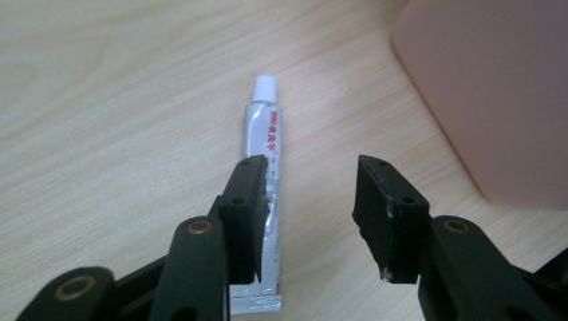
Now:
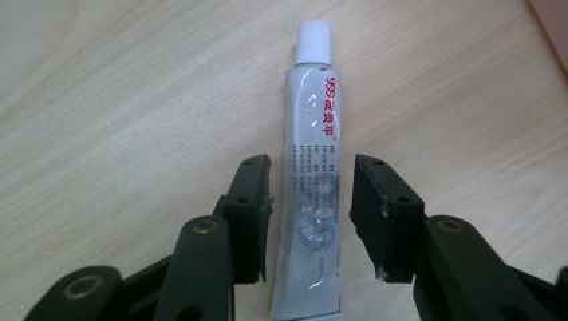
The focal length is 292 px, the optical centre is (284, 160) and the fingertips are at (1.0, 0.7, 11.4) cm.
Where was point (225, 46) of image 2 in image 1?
[205, 89]
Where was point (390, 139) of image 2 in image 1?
[320, 161]
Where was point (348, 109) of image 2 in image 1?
[288, 138]
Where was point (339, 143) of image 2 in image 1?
[279, 158]
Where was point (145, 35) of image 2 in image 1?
[147, 77]
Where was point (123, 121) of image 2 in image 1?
[121, 136]
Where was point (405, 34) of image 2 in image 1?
[331, 90]
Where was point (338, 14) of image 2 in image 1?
[285, 74]
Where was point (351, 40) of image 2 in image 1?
[293, 92]
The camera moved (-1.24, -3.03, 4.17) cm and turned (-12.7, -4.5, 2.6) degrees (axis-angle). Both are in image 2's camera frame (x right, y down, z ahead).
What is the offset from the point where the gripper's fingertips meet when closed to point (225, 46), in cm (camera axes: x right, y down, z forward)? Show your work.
Same point in image 1: (205, 89)
Lens distortion: small
Without the rotation = (205, 89) rotated by (12.7, 4.5, -2.6) degrees = (219, 21)
Disparity in y = 21 - 46 = -25 px
Pixels from centre = 21 - 160 = -139 px
Depth = (focal length * move down - pixels from centre * move ahead) / disparity = (292 * (-3.03) - (-139) * 4.17) / (-25) = (-884.76 - (-579.63)) / (-25) = -305.13 / (-25) = 12.2 cm
Right of the camera = (x - centre x) * depth / focal length = (225 - 284) * 12.2 / 292 = -2.5 cm
Down from the camera = (y - centre y) * depth / focal length = (46 - 160) * 12.2 / 292 = -4.8 cm
From the fingertips = (right, down, depth) - fingertips = (-2.5, -4.8, 12.2) - (1.0, 0.7, 11.4) = (-3.5, -5.5, 0.8) cm
Would closing now pinch that exact spot? no
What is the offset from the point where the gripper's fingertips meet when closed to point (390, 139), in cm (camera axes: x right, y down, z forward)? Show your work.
Same point in image 1: (320, 161)
Lens distortion: small
Without the rotation = (320, 161) rotated by (12.7, 4.5, -2.6) degrees = (343, 93)
Disparity in x = 343 - 390 = -47 px
Pixels from centre = 343 - 284 = 59 px
Depth = (focal length * move right - pixels from centre * move ahead) / disparity = (292 * (-1.24) - 59 * 4.17) / (-47) = (-362.08 - 246.03) / (-47) = -608.11 / (-47) = 12.9 cm
Right of the camera = (x - centre x) * depth / focal length = (390 - 284) * 12.9 / 292 = 4.7 cm
Down from the camera = (y - centre y) * depth / focal length = (139 - 160) * 12.9 / 292 = -0.9 cm
From the fingertips = (right, down, depth) - fingertips = (4.7, -0.9, 12.9) - (1.0, 0.7, 11.4) = (3.7, -1.6, 1.5) cm
Would closing now pinch that exact spot? no
